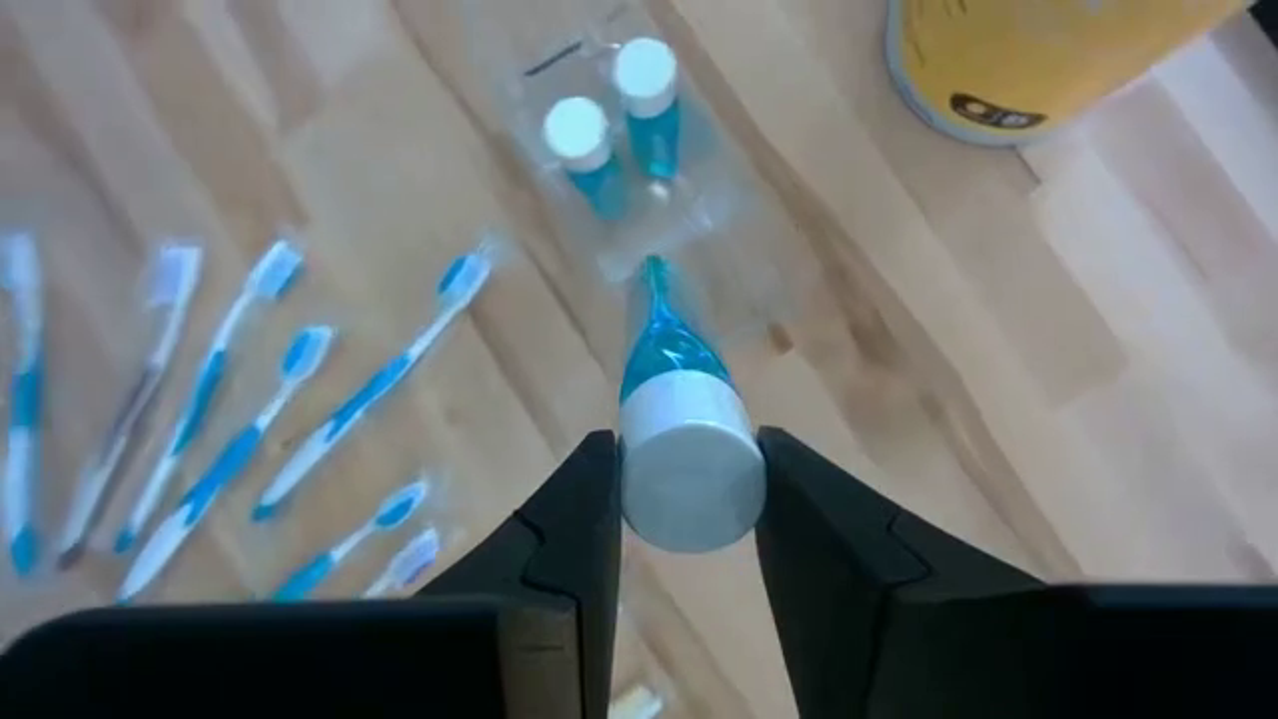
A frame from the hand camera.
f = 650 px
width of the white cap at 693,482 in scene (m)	0.020
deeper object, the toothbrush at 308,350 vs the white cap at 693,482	toothbrush
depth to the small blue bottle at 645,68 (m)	0.234
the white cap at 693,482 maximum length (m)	0.029
